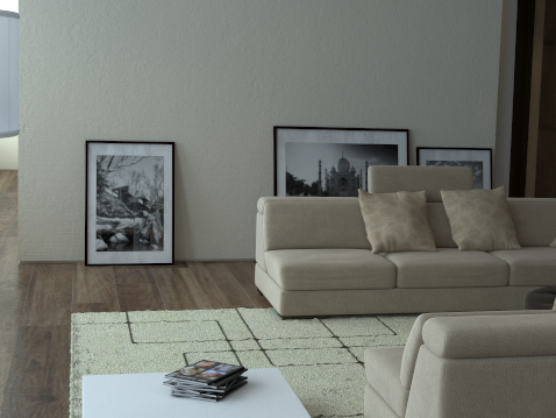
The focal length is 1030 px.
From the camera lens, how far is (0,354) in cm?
577

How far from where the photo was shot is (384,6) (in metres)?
8.67

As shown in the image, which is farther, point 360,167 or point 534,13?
point 534,13

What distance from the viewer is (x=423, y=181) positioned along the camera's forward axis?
737 centimetres

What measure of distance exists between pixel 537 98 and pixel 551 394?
8.93m

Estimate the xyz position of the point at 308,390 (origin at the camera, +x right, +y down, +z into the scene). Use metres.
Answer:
(0.15, 0.90, 5.12)

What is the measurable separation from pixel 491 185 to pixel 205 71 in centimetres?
268

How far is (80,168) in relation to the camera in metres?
8.39

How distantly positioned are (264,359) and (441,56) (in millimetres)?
4078

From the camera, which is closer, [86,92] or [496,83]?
[86,92]

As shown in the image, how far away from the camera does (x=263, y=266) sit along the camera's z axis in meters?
7.16

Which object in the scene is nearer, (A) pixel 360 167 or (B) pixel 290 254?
(B) pixel 290 254

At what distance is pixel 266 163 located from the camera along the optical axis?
8.66m

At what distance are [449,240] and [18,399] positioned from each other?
3.39 metres

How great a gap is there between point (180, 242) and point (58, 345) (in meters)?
2.72

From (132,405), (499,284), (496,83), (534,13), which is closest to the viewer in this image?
(132,405)

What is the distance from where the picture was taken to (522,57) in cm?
1214

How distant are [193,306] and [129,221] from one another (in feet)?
5.34

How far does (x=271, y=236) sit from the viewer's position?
703 centimetres

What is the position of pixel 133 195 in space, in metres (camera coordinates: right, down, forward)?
(-1.15, -0.11, 8.40)

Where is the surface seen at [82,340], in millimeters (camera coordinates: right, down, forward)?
(-1113, 749, 6020)

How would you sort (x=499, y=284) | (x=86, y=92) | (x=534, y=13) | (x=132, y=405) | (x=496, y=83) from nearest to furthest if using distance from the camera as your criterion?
(x=132, y=405)
(x=499, y=284)
(x=86, y=92)
(x=496, y=83)
(x=534, y=13)

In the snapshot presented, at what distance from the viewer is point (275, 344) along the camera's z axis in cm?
600
